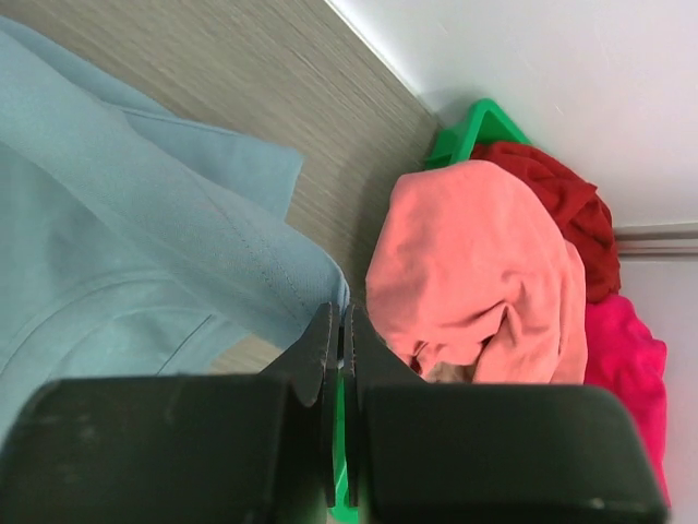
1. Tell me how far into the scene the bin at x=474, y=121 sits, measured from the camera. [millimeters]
378 millimeters
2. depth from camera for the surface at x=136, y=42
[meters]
0.281 meters
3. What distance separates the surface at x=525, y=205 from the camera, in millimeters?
335 millimeters
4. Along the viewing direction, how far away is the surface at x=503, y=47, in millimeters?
350 millimeters
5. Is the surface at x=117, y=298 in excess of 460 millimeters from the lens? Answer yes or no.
no
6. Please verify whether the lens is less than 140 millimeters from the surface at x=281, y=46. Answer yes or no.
no
